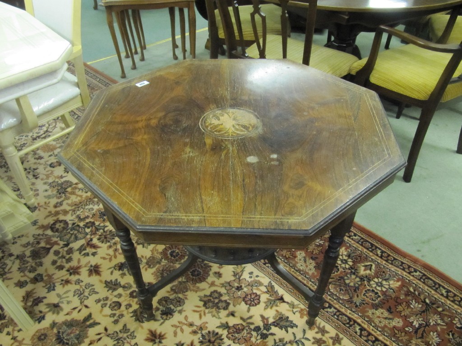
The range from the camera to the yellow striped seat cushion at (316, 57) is 2.27 meters.
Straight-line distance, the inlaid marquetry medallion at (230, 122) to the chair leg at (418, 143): 1.07 meters.
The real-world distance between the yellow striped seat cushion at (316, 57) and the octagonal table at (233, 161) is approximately 1.25 meters.
